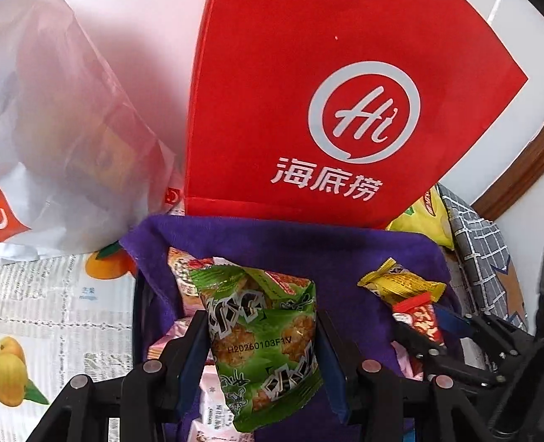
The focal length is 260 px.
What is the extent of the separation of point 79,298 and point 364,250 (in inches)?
11.35

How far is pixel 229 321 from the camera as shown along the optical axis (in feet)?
0.304

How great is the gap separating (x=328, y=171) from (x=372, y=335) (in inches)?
6.49

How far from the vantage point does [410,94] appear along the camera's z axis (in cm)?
13.9

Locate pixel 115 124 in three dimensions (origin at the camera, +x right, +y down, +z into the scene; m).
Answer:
(-0.106, -0.071, 0.146)

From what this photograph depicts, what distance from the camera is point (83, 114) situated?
11.2 cm

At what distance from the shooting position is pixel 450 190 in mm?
451

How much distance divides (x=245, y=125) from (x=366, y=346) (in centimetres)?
21.9

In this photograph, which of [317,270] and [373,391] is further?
[317,270]

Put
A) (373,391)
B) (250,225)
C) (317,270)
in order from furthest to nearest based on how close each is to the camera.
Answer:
(317,270)
(250,225)
(373,391)

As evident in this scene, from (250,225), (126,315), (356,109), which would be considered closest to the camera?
(356,109)

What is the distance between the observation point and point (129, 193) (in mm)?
177

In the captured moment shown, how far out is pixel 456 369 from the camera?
119 millimetres

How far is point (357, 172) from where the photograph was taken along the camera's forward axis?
0.197 metres

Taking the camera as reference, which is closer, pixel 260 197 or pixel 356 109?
pixel 356 109

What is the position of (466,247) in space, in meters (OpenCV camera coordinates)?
(0.302, 0.031, 0.313)

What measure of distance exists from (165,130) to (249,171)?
0.129 m

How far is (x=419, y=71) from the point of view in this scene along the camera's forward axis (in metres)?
0.123

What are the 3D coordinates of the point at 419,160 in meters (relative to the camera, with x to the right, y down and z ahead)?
(0.124, -0.054, 0.189)

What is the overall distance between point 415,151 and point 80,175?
0.240m

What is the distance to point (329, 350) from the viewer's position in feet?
0.266

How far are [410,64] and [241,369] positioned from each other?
18.8 centimetres
